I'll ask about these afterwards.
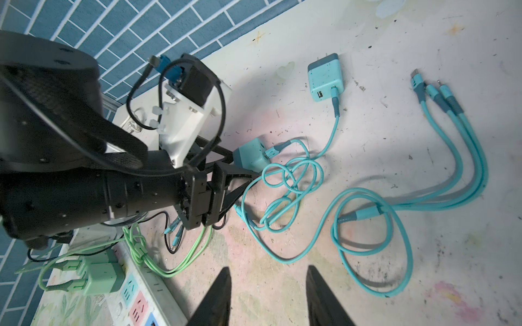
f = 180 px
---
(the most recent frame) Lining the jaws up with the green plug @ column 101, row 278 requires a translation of twenty-five centimetres to the left and seventeen centimetres down.
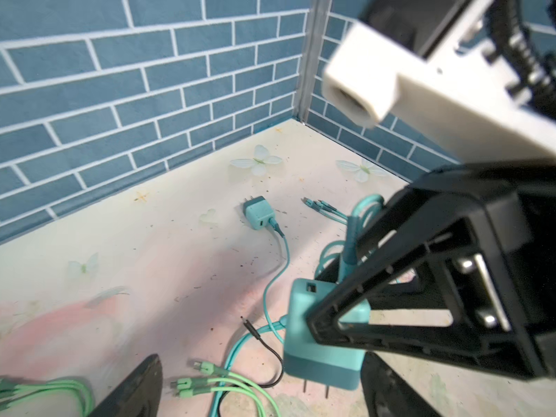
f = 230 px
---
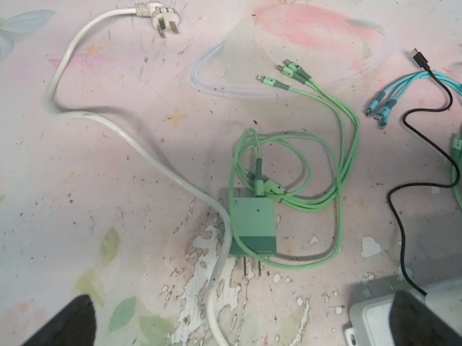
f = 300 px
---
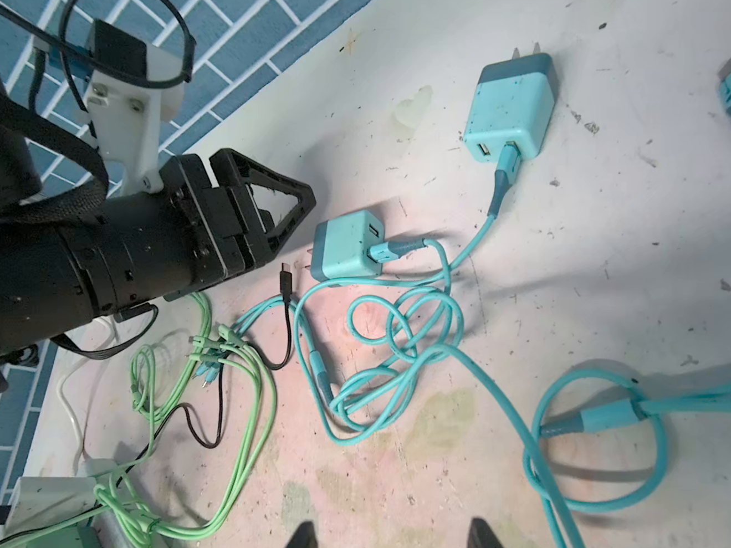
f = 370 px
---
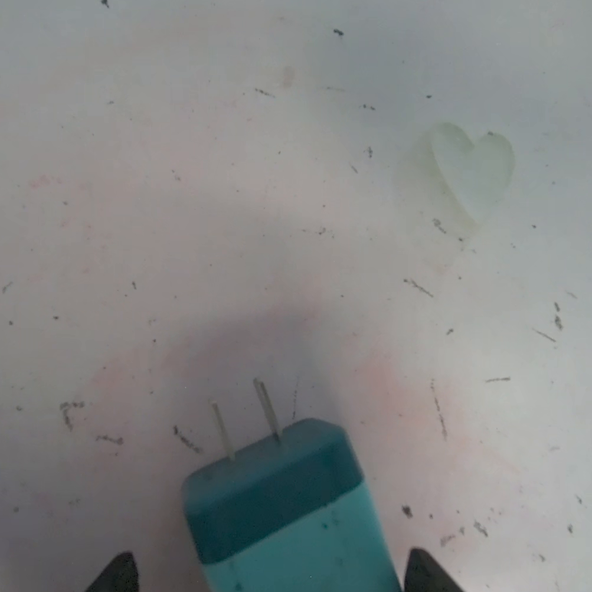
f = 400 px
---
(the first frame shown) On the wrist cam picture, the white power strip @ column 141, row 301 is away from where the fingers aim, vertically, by nineteen centimetres down.
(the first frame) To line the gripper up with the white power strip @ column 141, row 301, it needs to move eighteen centimetres to the left.
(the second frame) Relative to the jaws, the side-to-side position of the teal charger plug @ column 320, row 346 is three centimetres to the right.
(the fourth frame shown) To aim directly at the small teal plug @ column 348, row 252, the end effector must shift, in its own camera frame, up.
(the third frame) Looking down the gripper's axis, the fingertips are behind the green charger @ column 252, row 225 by fourteen centimetres.
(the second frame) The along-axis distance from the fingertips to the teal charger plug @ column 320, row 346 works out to two centimetres.
